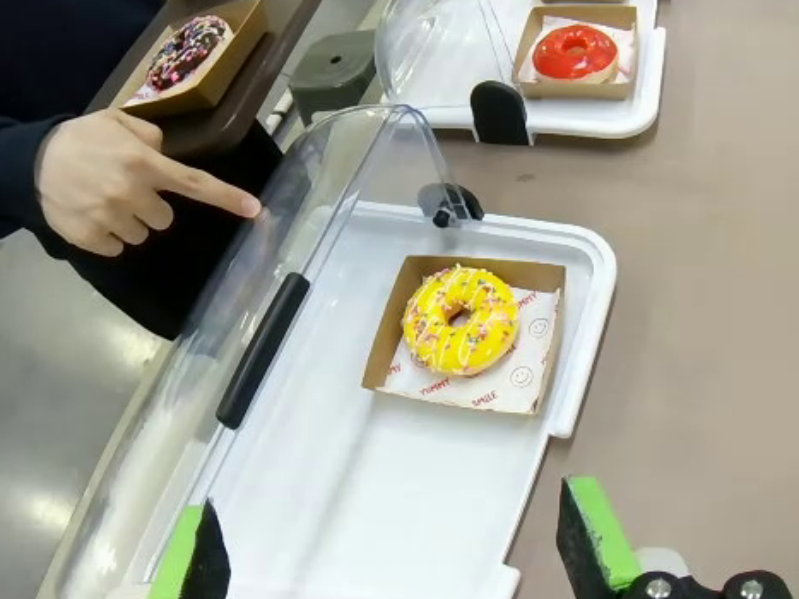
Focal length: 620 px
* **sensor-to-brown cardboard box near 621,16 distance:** 61.9 cm
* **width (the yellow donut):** 9.2 cm
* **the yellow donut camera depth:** 47.0 cm
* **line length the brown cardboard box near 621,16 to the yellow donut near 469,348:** 45.2 cm
